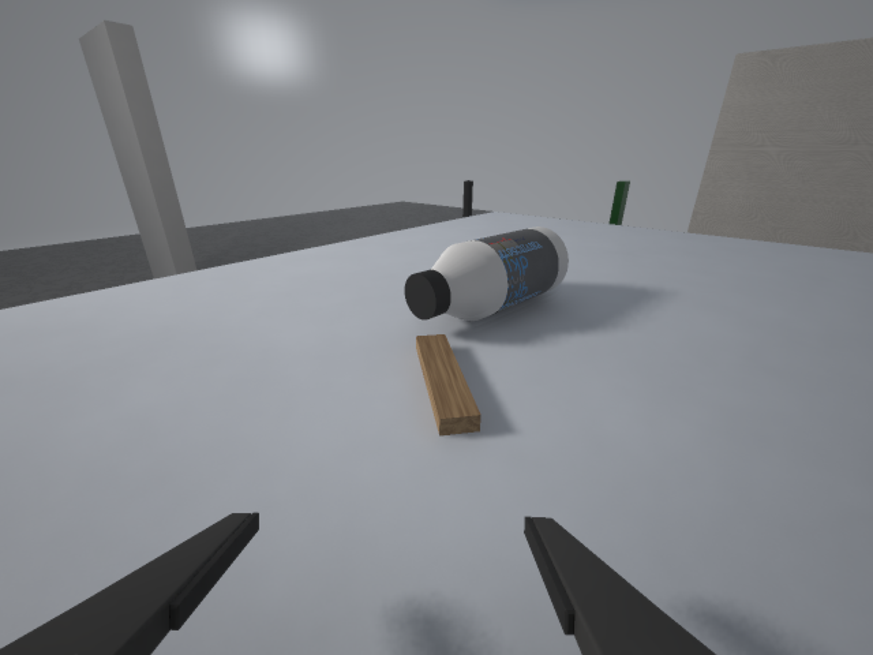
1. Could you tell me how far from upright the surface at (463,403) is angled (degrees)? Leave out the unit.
90
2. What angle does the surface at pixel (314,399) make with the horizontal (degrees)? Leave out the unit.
0
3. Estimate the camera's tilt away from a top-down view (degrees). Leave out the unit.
65
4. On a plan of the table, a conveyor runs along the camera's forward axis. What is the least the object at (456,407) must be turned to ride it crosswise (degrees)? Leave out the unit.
80
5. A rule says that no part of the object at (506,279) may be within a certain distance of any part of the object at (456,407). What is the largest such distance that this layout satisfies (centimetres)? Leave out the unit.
1
